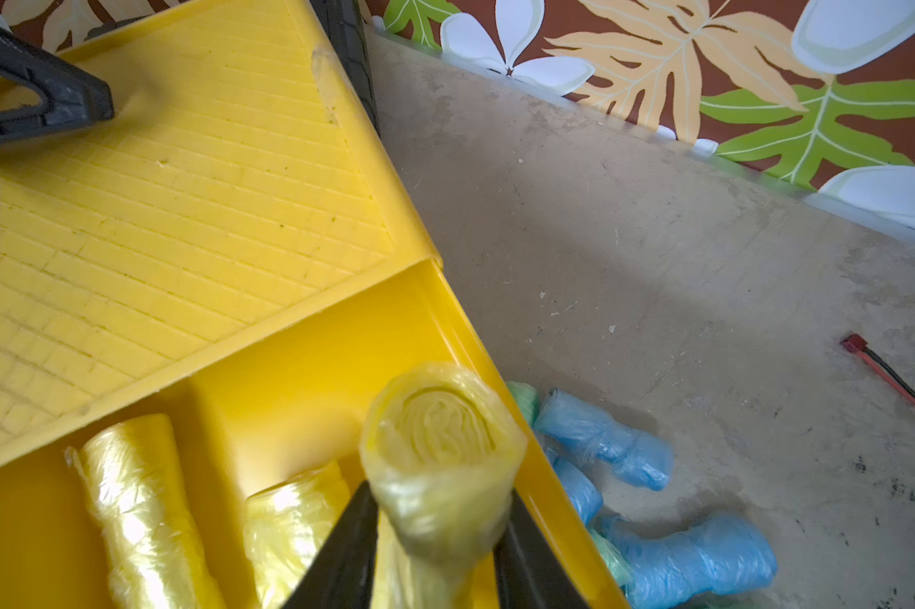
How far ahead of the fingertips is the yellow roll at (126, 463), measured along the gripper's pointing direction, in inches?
about 1.5in
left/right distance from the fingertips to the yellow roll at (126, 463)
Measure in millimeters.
left: 131mm
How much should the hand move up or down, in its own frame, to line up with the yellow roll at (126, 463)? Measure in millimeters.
down: 35mm
